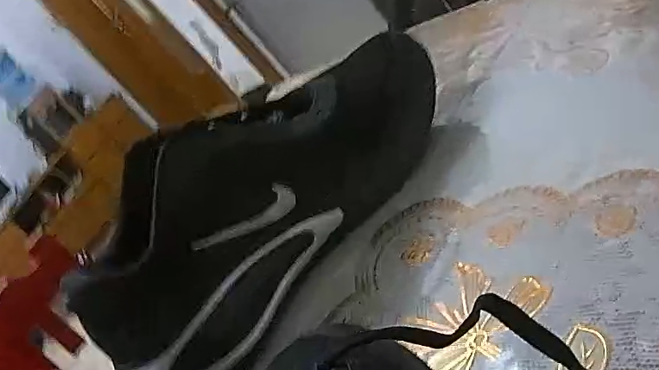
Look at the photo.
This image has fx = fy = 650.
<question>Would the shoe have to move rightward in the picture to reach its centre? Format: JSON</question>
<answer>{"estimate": "yes"}</answer>
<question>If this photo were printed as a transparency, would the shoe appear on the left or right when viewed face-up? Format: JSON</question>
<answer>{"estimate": "left"}</answer>
